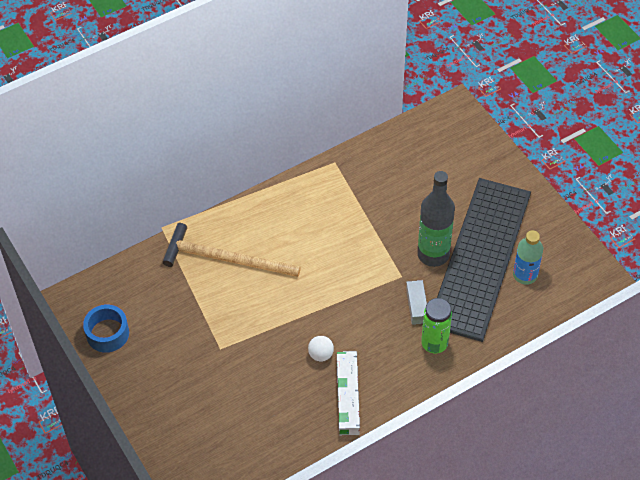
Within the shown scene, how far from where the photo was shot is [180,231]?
3.372 m

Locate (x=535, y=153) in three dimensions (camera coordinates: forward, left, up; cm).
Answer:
(451.7, -67.8, 27.2)

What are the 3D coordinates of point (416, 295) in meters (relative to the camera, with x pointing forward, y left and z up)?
(3.257, -0.219, -0.126)

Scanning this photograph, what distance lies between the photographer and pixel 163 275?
333.5cm

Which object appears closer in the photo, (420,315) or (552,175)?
(420,315)

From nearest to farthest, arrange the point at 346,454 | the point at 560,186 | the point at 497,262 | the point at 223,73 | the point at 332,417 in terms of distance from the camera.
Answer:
the point at 346,454, the point at 332,417, the point at 497,262, the point at 223,73, the point at 560,186

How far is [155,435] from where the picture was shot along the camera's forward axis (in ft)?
10.186

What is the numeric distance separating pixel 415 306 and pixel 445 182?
309 millimetres

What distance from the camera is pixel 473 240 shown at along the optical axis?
336.0cm

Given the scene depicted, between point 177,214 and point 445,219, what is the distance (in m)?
0.964

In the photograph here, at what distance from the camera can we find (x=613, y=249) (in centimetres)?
431.0

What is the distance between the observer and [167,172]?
372.0cm

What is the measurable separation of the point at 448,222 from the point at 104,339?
2.652ft

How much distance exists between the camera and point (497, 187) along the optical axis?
3445mm

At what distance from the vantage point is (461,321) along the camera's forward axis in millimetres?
3238

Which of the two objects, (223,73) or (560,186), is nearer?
(223,73)

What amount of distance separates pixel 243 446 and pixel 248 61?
1007 millimetres

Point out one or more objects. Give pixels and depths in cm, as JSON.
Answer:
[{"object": "block", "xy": [416, 300], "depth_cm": 325.0}, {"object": "bottle", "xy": [436, 224], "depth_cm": 319.8}]
